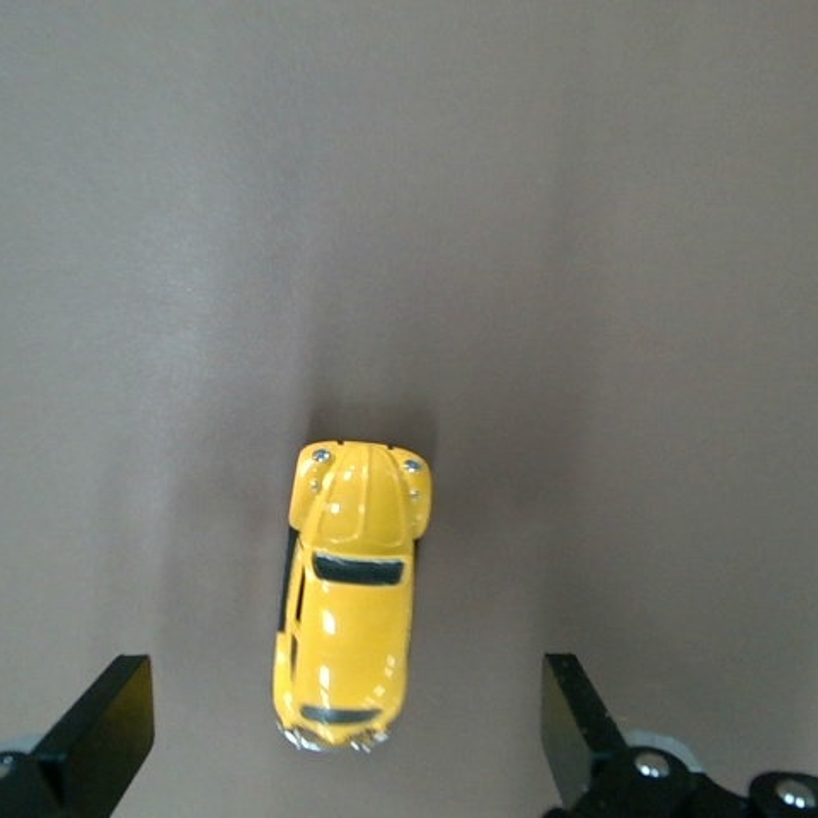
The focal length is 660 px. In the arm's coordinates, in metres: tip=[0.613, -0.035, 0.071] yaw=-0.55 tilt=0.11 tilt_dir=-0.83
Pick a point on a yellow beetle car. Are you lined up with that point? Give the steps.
Yellow beetle car: at (360, 498)
Spot straight below the gripper: (342, 594)
Error right in the picture ≈ 0.007 m
Error up in the picture ≈ 0.029 m
Picture right, in the arm's axes = (cos(yaw), sin(yaw)) = (cos(-0.55), sin(-0.55)) = (0.853, -0.523)
Picture up, in the arm's axes = (-sin(yaw), cos(yaw)) = (0.523, 0.853)
Move = error right · picture right + error up · picture up = 0.007 · (0.853, -0.523) + 0.029 · (0.523, 0.853) = (0.021, 0.021) m
Target = tip + move = (0.613, -0.035) + (0.021, 0.021) = (0.634, -0.014) m
Distance to move = √(0.021² + 0.021²) = 0.030 m
Lined up (within 0.02 m)? 0.030 ≥ 0.02, so no
